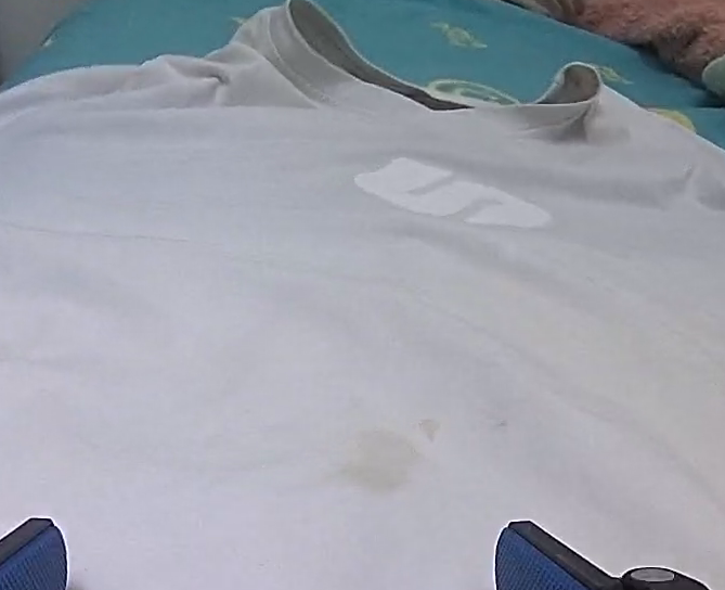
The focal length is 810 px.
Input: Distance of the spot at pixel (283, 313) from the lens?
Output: 0.271 meters
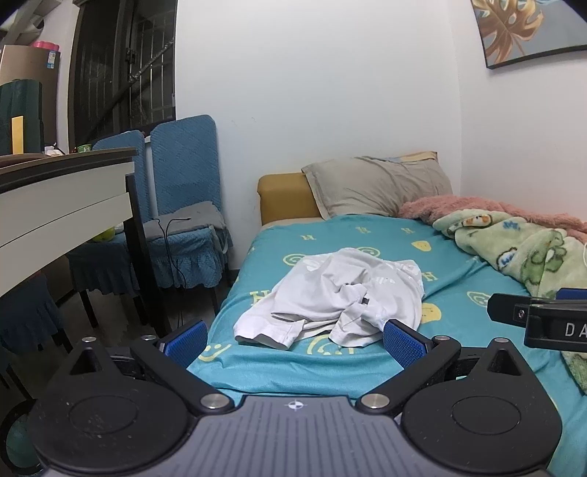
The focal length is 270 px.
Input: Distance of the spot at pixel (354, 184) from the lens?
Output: 1.083 meters
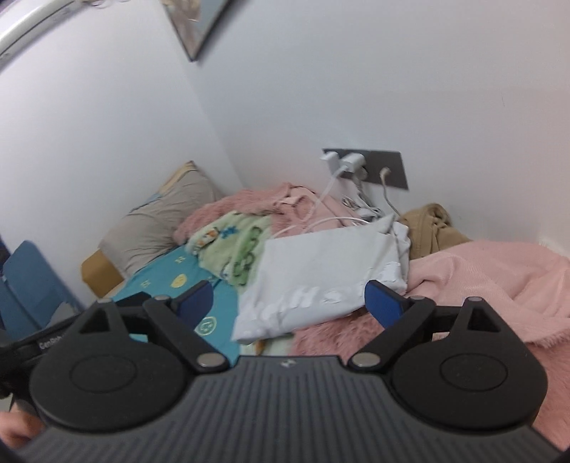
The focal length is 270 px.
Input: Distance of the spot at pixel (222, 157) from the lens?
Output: 1.480 meters
